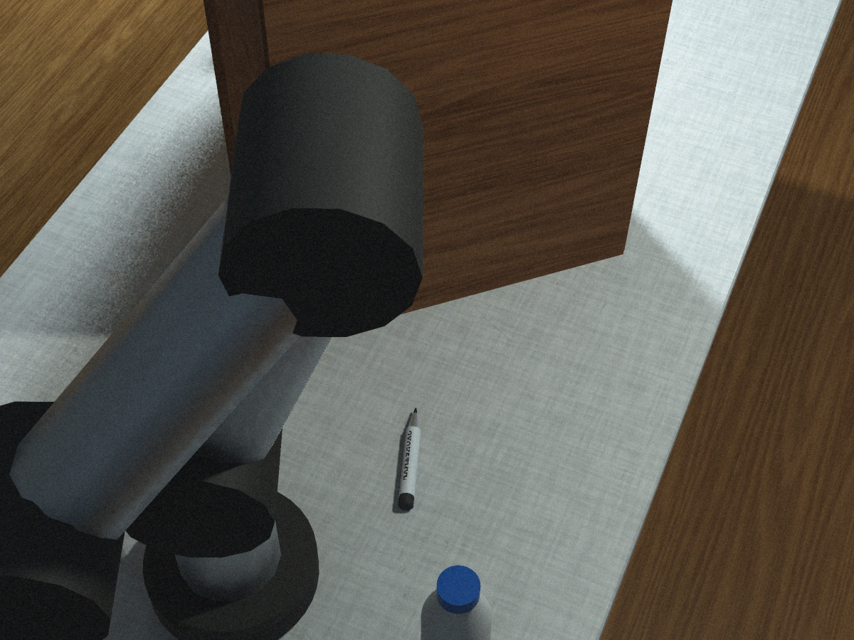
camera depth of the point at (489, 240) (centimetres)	119.3
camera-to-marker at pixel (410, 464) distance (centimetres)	111.4
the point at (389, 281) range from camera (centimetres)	67.9
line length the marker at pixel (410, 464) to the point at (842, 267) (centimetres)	119.1
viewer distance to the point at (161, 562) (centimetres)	103.0
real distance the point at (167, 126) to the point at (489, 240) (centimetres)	40.9
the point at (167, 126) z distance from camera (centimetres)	138.7
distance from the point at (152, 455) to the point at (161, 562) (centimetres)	33.4
